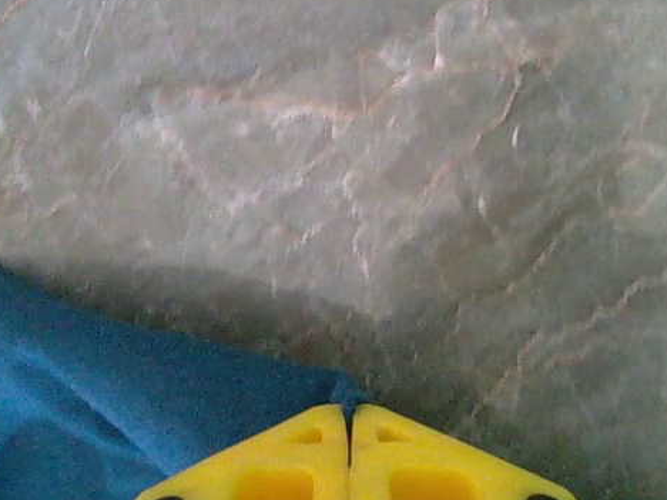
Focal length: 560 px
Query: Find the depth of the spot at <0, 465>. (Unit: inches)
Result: 6.2 in
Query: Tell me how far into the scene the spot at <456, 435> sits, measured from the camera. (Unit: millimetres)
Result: 119 mm
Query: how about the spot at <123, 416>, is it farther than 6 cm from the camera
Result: Yes
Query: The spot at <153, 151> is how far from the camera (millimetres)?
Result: 129 mm
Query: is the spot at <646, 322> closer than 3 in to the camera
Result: No
